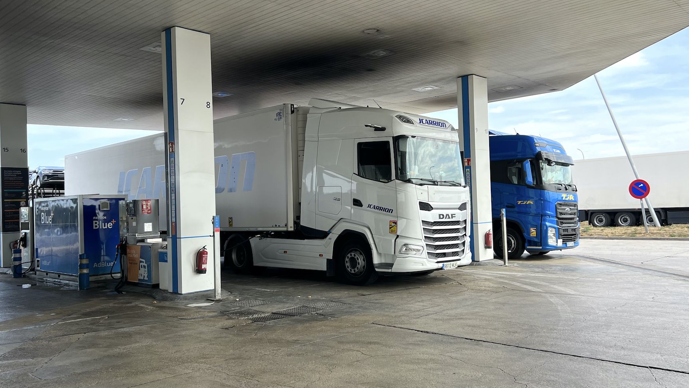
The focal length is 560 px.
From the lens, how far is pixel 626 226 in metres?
26.7

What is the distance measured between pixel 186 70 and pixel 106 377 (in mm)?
6177

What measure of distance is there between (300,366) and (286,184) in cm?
666

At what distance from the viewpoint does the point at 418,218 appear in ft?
33.9

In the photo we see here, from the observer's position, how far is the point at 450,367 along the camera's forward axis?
210 inches

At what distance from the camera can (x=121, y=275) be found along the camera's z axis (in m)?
11.3

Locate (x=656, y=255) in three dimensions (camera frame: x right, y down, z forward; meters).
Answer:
(8.74, 1.73, 15.64)

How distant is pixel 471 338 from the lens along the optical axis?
6.52 metres

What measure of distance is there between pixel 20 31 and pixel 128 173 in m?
6.71

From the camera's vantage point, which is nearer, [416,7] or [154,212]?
[416,7]

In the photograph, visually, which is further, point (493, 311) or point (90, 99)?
point (90, 99)

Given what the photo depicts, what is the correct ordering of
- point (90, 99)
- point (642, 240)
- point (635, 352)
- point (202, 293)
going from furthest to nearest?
1. point (642, 240)
2. point (90, 99)
3. point (202, 293)
4. point (635, 352)

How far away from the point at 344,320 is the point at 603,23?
25.2ft

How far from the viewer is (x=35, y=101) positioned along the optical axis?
1636 cm

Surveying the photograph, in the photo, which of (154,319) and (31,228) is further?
(31,228)

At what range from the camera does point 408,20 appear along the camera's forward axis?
1025cm

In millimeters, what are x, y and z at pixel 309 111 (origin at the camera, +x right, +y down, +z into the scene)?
(-740, -1727, 11888)

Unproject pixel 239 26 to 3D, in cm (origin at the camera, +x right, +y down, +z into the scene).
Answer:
(-189, -302, 1021)

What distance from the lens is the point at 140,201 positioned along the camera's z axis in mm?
11843

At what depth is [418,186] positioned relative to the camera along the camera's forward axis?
10449mm

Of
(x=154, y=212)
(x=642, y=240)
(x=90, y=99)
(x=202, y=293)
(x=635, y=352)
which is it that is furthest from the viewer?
(x=642, y=240)

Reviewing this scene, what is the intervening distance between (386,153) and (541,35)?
13.6 ft

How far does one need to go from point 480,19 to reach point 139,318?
305 inches
